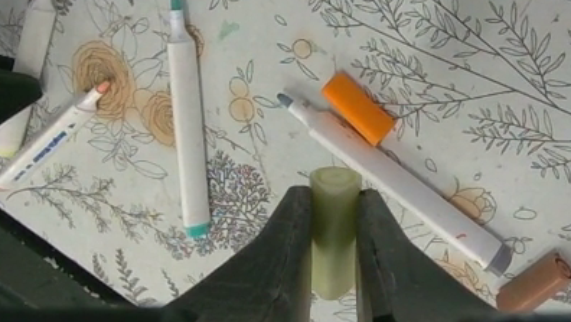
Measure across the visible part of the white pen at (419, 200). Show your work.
Actual span ≈ 11.2 cm
Opposite edges: (278, 94), (507, 266)
Span in pixels = sqrt((507 - 278)^2 + (266 - 94)^2) = 286 px
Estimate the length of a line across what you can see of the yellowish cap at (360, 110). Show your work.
Actual span ≈ 3.0 cm
Opposite edges: (329, 81), (385, 134)
Span in pixels = sqrt((385 - 329)^2 + (134 - 81)^2) = 77 px
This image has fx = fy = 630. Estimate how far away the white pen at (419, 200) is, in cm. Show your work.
Distance = focal length * actual span / span in pixels = 630 * 11.2 / 286 = 24.7 cm
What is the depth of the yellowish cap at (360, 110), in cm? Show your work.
Distance = focal length * actual span / span in pixels = 630 * 3.0 / 77 = 24.5 cm
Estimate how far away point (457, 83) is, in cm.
23.1
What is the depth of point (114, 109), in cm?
30.5
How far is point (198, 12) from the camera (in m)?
0.270
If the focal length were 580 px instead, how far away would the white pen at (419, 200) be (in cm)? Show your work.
Distance = focal length * actual span / span in pixels = 580 * 11.2 / 286 = 22.7 cm
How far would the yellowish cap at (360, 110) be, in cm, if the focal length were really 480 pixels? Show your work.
Distance = focal length * actual span / span in pixels = 480 * 3.0 / 77 = 18.7 cm
